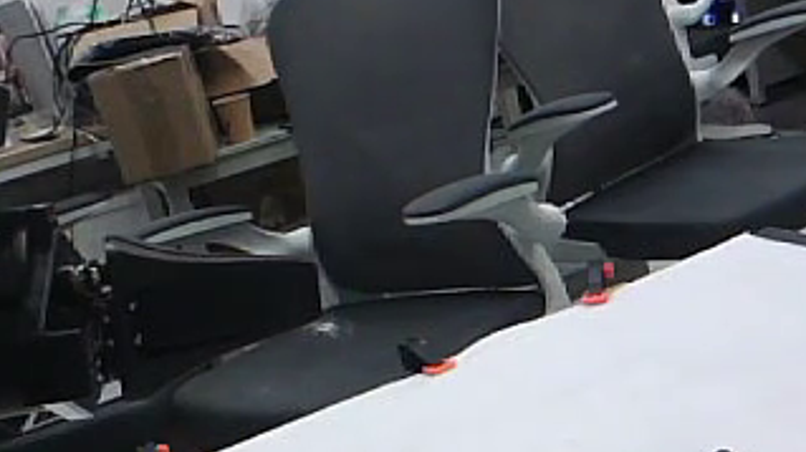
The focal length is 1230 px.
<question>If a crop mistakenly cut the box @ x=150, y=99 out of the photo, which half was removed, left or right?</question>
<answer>left</answer>
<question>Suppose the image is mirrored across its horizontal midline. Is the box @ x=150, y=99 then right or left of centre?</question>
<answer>left</answer>
